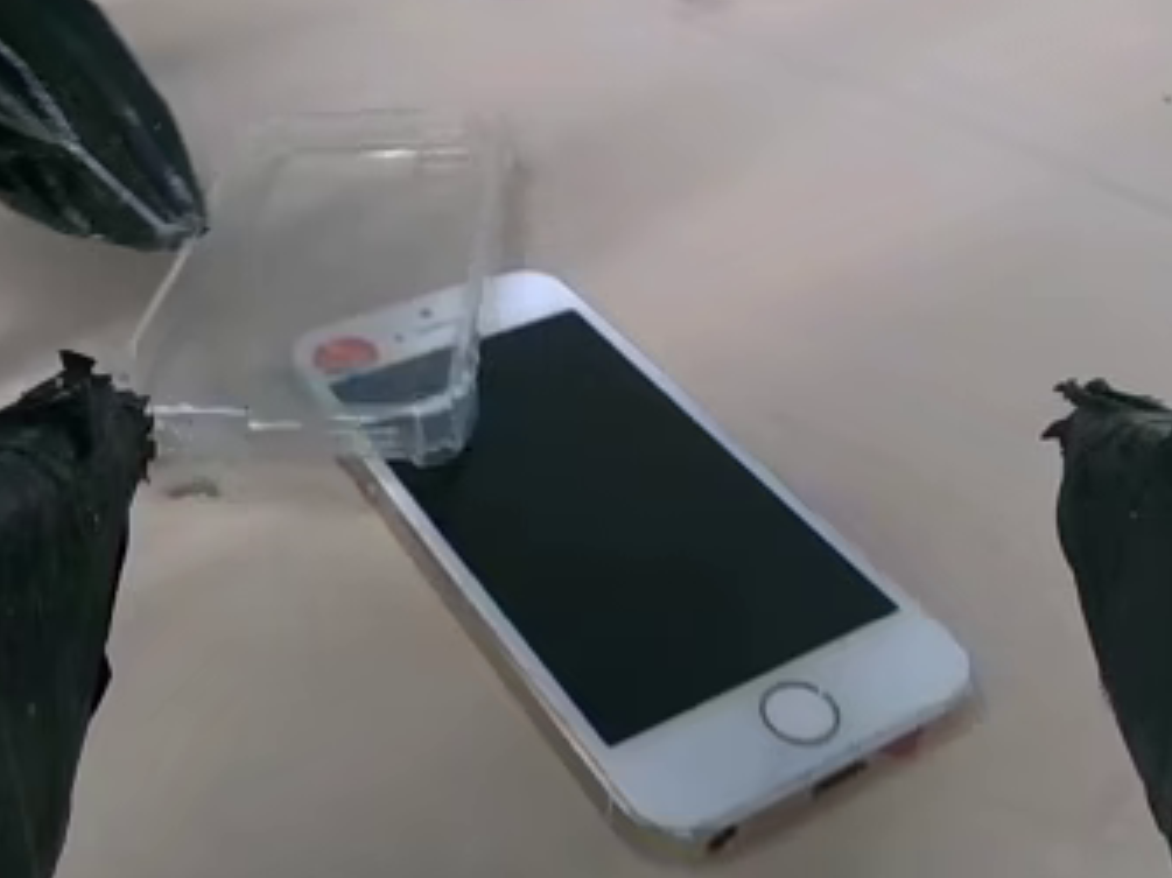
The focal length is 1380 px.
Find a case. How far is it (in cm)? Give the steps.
Pixel: (344, 215)
Endpoints: (159, 292), (481, 292)
Size in pixels = 481 - 159 = 322 px
True size ~ 6.1 cm
Depth = focal length * true size / size in pixels = 1380 * 6.1 / 322 = 26.1 cm
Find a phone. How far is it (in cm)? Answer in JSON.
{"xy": [708, 652], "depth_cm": 18.4}
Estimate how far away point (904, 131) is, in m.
0.31
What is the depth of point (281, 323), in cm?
25.2
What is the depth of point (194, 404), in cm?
23.3
